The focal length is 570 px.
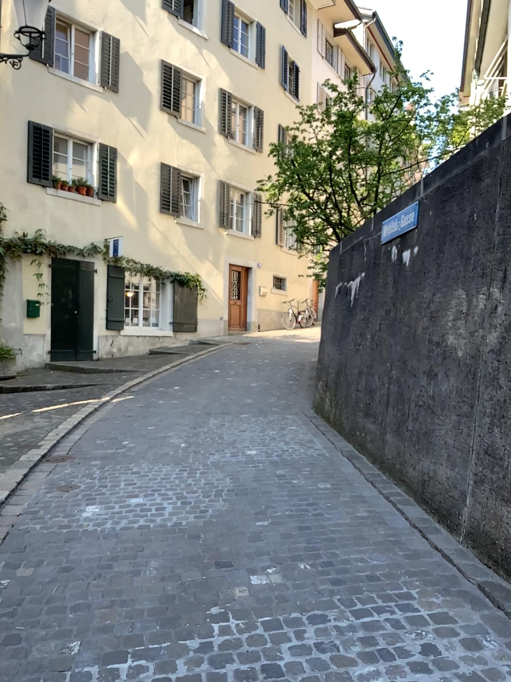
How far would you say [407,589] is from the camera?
108 inches

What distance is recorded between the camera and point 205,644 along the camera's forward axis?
7.48ft

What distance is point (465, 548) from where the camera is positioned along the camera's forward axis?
311cm

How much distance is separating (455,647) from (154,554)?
5.23 ft

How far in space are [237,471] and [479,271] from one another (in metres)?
2.46

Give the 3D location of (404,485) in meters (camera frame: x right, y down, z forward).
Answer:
(1.07, 1.06, 4.14)

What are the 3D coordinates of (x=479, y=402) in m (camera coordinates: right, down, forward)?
(1.26, 0.36, 3.23)

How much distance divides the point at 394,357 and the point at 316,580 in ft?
7.45

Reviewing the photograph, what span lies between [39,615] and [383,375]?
10.6 ft

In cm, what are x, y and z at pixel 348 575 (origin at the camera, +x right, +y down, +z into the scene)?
(46, 119, 287)

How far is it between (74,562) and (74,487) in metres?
1.29

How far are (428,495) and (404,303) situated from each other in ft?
5.06

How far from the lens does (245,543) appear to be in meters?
3.27

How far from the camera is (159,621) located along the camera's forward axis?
245 cm

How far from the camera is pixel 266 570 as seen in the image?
9.61ft

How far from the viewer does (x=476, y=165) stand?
3531 mm

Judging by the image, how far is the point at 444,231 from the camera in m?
3.96

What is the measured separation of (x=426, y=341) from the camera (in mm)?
4062
